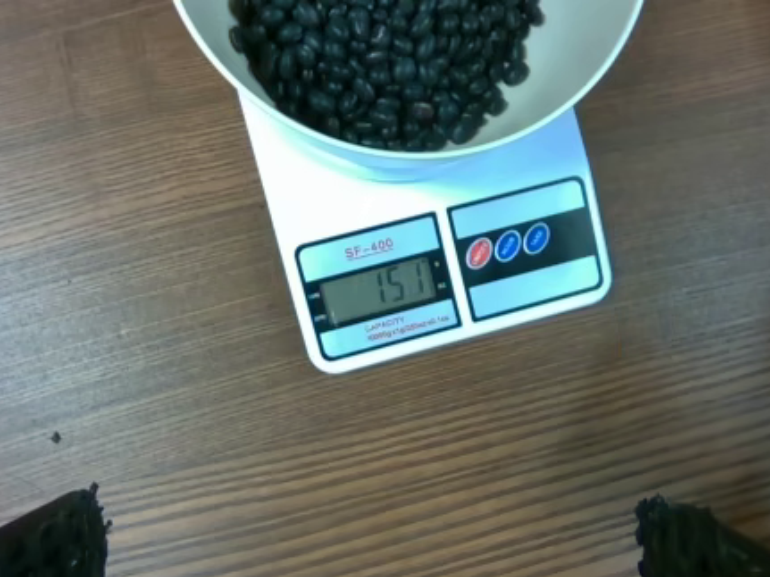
Do you need to move left to be aligned with the scale at (449, 268)?
a: No b: Yes
a
Vertical offset of the white bowl at (597, 68) w.r.t. gripper axis, tool frame.
a: down by 2.5 in b: up by 2.5 in
b
How far is the white bowl at (597, 68) beyond where the jaws currently end, along the gripper axis?
a: 5.5 in b: 8.7 in
a
Depth of the scale at (449, 268) from the viewer?
a: 10.8 in b: 5.6 in
a
